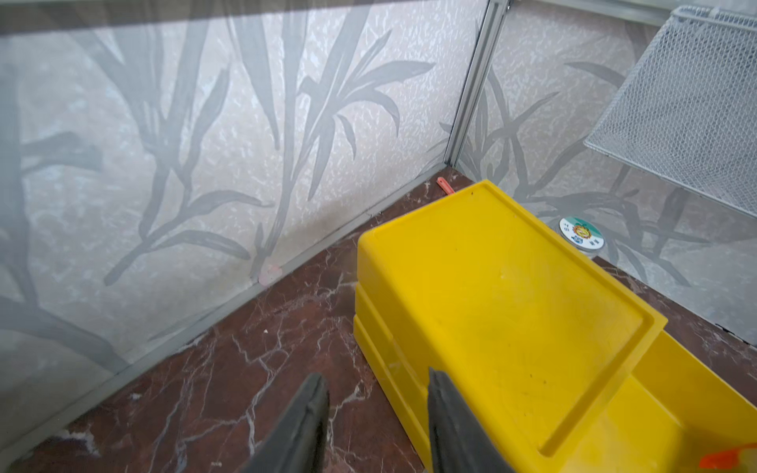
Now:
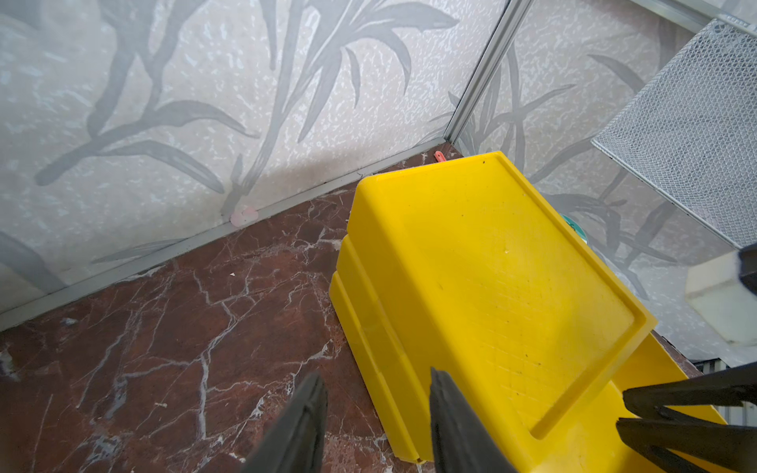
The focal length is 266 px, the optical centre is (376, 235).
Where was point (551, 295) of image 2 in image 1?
[551, 312]
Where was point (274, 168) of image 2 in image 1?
[290, 227]
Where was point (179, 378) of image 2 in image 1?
[229, 437]
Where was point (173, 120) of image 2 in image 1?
[202, 209]
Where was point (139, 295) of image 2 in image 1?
[189, 363]
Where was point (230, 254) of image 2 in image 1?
[261, 312]
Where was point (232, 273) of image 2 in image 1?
[265, 330]
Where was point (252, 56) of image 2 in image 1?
[259, 144]
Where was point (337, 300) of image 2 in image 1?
[361, 340]
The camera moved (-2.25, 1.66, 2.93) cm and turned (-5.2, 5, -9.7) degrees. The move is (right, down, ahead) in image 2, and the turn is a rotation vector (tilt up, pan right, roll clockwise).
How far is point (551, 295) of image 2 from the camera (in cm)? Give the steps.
Match in image 1: (551, 312)
Lens distortion: small
Without the rotation = (551, 312) rotated by (5.2, -5, 9.7) degrees = (504, 308)
Shift in x = 504 − 551 = -47 px
Pixels from centre = 504 − 376 = 128 px
Depth = (focal length × move right − pixels from centre × move ahead) / shift = (266 × (-2.25) − 128 × 2.93) / (-47) = (-598.5 − 375.04) / (-47) = -973.54 / (-47) = 20.7 cm
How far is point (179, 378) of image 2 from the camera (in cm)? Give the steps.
Match in image 1: (229, 437)
Lens distortion: small, but non-square pixels can throw off triangulation
Depth by eye ≈ 29.6 cm
